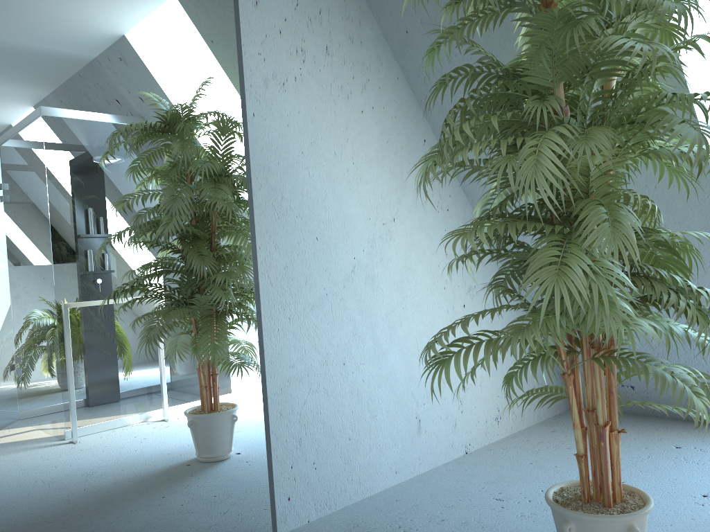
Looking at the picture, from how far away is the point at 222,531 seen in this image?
6.89 ft

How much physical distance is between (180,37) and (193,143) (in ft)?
1.18

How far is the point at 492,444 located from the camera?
10.3 ft

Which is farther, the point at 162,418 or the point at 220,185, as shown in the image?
the point at 220,185

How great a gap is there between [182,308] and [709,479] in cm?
217

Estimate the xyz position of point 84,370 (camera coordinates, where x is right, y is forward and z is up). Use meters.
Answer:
(-0.80, 1.82, -0.31)

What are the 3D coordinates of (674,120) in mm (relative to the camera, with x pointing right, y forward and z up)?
(703, 1353, 320)

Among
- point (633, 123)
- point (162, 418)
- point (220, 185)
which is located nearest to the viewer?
point (633, 123)

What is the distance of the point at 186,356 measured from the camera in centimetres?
204

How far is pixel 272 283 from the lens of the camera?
7.46 ft

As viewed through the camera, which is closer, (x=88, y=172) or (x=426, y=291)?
(x=88, y=172)

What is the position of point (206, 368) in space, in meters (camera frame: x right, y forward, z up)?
(-0.50, 2.09, -0.35)

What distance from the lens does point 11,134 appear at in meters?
1.71

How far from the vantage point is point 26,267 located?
172cm

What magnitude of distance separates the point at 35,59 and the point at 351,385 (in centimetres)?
160

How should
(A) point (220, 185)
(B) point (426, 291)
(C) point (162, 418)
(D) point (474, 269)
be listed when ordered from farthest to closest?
(D) point (474, 269), (B) point (426, 291), (A) point (220, 185), (C) point (162, 418)

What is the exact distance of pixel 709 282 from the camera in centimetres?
266

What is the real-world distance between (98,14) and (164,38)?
0.72 feet

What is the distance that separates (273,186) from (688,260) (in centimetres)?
140

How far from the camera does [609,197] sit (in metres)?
1.64

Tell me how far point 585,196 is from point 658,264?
353 millimetres

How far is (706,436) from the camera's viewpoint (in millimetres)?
3007

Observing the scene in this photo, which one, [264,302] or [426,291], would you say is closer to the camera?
[264,302]
